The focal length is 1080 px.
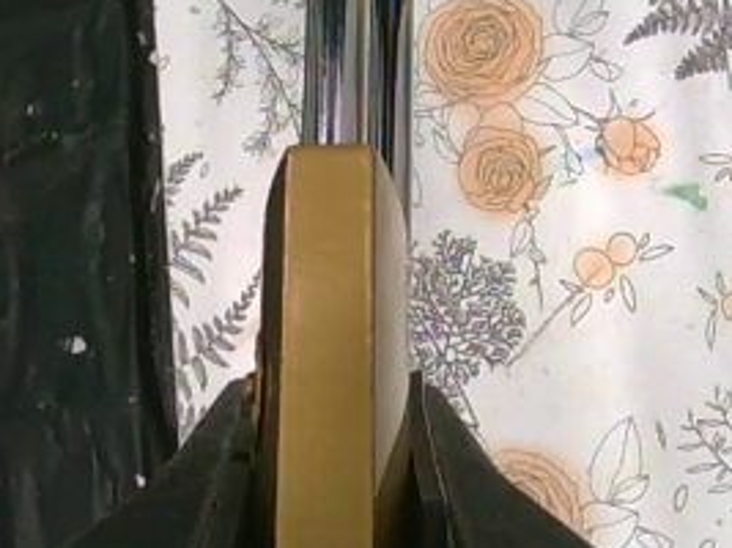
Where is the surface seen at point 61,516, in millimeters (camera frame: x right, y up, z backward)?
(-103, -82, -363)

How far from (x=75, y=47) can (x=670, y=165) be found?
21.4cm

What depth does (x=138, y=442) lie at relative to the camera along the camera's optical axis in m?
0.360

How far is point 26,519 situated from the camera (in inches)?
14.42

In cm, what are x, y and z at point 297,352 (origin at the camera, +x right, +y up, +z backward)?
(-0.6, -0.7, -9.9)

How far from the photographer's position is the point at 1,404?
1.230 ft

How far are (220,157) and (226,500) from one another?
0.269 meters

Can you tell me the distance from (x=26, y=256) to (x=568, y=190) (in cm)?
19.1

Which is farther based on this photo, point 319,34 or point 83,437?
point 83,437

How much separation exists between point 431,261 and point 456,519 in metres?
0.245

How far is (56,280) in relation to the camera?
377 millimetres

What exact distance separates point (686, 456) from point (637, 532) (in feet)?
0.086

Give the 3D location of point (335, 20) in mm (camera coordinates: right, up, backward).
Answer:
(-3, 28, -118)

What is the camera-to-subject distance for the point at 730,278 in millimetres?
314

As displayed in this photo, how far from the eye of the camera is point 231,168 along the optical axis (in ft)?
1.187

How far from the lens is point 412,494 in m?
0.113

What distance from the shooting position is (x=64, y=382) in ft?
1.216

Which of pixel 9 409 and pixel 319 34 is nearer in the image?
pixel 319 34

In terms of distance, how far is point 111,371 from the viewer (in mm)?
367

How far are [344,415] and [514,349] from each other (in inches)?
9.29
